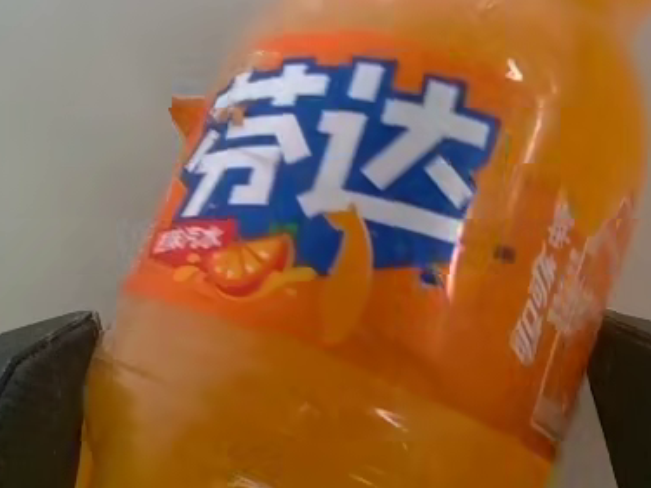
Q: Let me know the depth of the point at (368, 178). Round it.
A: 8 centimeters
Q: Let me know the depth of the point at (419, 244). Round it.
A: 8 centimeters
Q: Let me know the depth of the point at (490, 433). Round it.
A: 7 centimeters
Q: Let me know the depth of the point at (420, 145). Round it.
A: 8 centimeters
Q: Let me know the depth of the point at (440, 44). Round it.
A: 9 centimeters
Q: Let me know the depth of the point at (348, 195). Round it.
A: 8 centimeters
